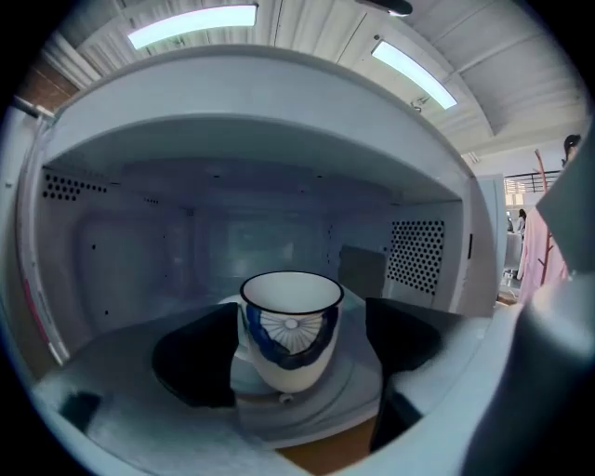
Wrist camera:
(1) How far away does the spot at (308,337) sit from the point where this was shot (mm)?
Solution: 84 millimetres.
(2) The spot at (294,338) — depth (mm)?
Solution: 83 millimetres.
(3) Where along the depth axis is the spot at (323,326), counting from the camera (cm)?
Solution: 8.8 centimetres.
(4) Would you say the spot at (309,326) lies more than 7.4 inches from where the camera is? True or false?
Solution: False.
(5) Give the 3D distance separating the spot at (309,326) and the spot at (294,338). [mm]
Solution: 13 millimetres.
